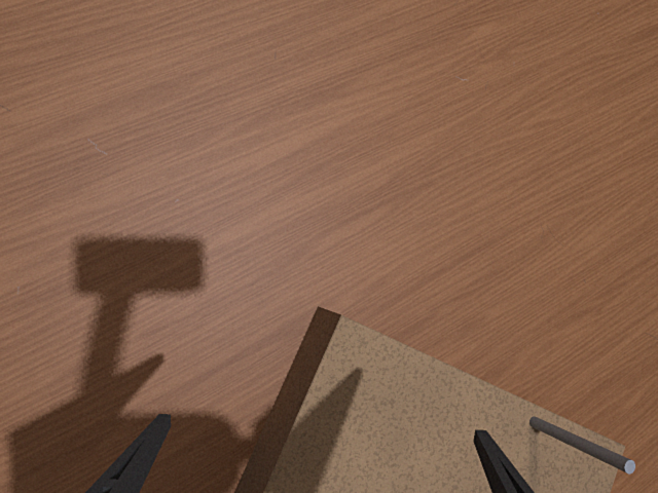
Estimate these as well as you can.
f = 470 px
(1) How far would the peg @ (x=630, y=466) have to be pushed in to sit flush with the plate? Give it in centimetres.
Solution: 5.9
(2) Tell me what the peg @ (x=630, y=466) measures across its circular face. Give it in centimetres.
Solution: 0.6
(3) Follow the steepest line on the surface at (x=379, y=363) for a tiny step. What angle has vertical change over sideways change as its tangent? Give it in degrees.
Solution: 0
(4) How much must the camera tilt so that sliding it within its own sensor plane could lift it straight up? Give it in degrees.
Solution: 73
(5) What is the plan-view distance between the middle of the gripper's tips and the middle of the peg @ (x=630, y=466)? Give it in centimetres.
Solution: 15.3
